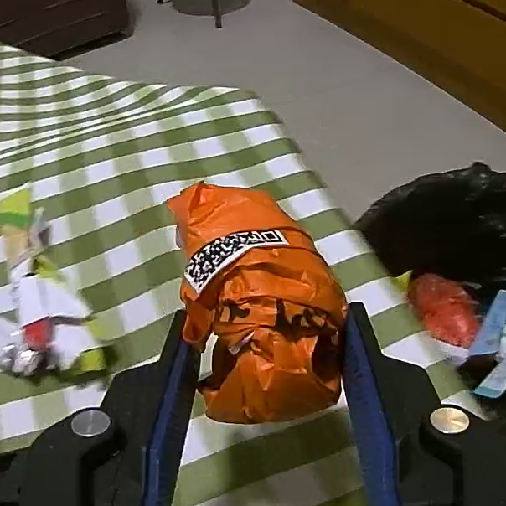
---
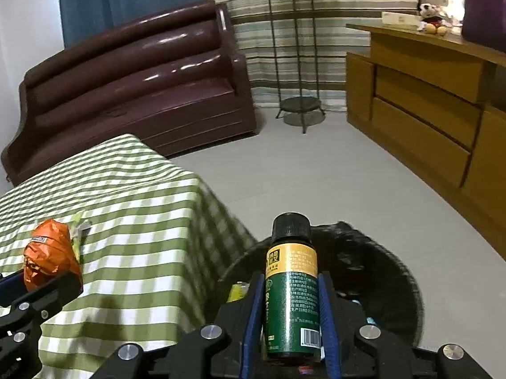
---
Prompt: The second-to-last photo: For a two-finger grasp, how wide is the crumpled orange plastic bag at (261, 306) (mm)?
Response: 32 mm

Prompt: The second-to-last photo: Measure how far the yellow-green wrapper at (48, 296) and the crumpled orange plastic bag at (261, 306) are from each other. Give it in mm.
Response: 115 mm

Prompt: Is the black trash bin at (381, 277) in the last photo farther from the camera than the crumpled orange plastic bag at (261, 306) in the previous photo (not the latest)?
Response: yes

